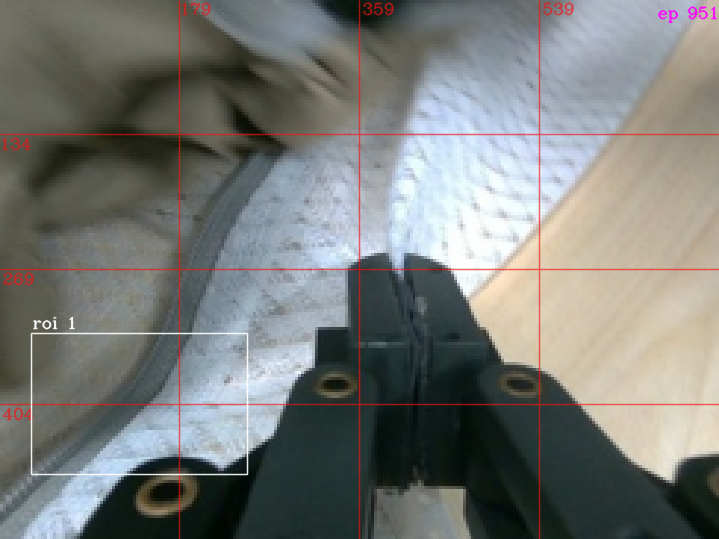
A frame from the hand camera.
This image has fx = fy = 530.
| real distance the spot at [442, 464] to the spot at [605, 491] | 32 mm |
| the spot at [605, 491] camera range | 53 mm |
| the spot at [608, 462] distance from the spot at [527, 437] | 8 mm |
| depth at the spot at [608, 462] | 57 mm |
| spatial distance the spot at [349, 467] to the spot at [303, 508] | 7 mm |
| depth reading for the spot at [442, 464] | 82 mm |
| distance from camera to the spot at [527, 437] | 61 mm |
